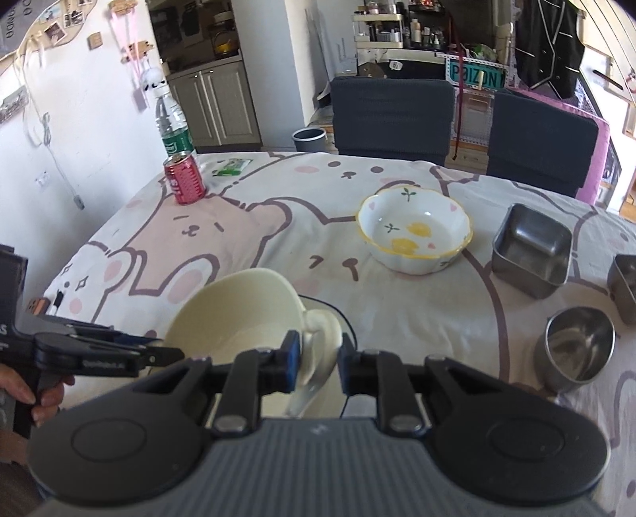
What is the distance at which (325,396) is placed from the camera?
0.840 ft

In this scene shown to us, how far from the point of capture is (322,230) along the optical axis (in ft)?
1.402

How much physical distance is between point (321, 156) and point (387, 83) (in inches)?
15.95

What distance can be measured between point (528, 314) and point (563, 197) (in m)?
0.342

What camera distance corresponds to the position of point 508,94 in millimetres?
662

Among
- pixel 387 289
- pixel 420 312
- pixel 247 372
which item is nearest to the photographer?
pixel 247 372

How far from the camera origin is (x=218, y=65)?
6.324 ft

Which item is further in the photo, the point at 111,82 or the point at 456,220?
the point at 111,82

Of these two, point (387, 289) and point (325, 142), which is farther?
point (325, 142)

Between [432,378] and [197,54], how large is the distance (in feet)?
11.135

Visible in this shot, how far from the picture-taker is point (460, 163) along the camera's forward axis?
1.832 meters

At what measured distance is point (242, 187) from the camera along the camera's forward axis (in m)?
0.549

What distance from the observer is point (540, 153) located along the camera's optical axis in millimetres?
720

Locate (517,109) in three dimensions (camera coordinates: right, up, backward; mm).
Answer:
(629, 504, -673)

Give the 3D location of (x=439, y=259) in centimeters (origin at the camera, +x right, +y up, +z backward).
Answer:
(13.7, 1.2, -31.7)

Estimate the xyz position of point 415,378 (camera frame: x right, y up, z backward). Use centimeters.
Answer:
(3.0, -3.4, -8.4)

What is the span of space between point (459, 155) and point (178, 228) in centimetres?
196.3

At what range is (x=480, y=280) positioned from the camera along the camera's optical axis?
1.083 ft

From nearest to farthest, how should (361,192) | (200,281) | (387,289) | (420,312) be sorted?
(420,312)
(387,289)
(200,281)
(361,192)

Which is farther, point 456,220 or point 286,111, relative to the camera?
point 286,111

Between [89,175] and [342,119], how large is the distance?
0.937 meters

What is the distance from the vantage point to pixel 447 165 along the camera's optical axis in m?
1.877

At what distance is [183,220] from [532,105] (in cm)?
101.5
